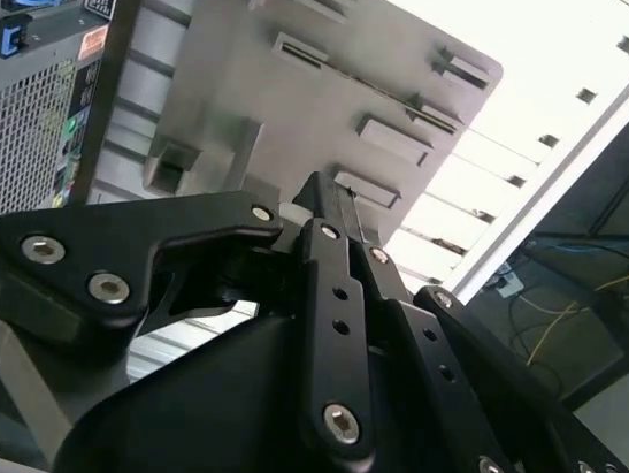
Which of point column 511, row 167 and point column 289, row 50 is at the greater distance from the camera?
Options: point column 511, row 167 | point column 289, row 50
point column 511, row 167
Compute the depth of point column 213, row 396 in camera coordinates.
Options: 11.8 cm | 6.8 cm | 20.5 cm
6.8 cm
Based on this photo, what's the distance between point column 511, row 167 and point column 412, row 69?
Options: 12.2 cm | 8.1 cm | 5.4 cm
12.2 cm
